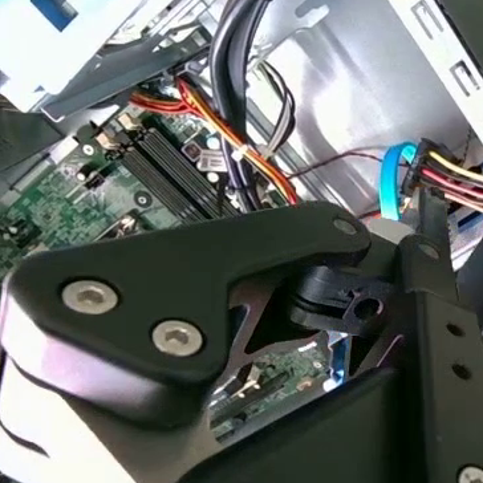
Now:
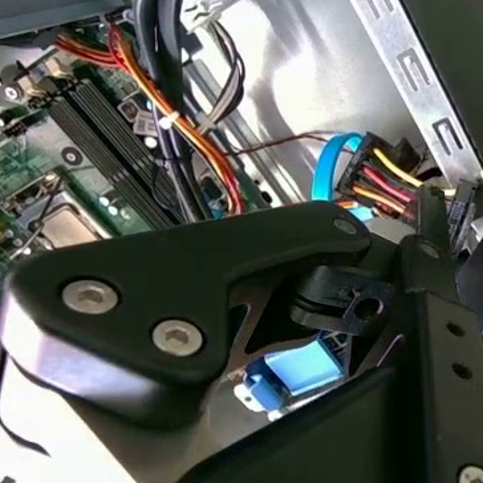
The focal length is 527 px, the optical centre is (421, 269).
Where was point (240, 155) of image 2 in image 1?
[292, 179]
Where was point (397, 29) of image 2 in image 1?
[447, 46]
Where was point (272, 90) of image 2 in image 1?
[314, 116]
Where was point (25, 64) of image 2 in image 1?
[98, 122]
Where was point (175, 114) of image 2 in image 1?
[245, 146]
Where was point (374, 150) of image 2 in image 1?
[430, 153]
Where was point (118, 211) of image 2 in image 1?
hidden
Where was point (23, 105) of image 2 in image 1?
[99, 158]
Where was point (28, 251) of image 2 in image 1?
hidden
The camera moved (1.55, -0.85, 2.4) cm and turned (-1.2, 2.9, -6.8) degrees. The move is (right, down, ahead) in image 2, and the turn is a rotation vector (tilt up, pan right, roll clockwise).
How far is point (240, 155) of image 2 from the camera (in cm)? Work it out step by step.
Match in image 1: (292, 179)
Lens distortion: small
Without the rotation = (292, 179) rotated by (1.2, -2.9, 6.8) degrees = (275, 150)
Parallax in x = 275 - 240 = 35 px
Pixels from centre = 275 - 421 = -146 px
Depth = (focal length × move right - pixels from centre × move ahead) / parallax = (527 × 1.55 - (-146) × 2.4) / 35 = (816.85 - (-350.4)) / 35 = 1167.25 / 35 = 33.4 cm
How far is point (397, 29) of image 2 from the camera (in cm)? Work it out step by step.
Match in image 1: (447, 46)
Lens distortion: small
Without the rotation = (447, 46) rotated by (1.2, -2.9, 6.8) degrees = (448, 37)
Parallax in x = 448 - 397 = 51 px
Pixels from centre = 448 - 421 = 27 px
Depth = (focal length × move right - pixels from centre × move ahead) / parallax = (527 × 1.55 - 27 × 2.4) / 51 = (816.85 - 64.8) / 51 = 752.05 / 51 = 14.7 cm
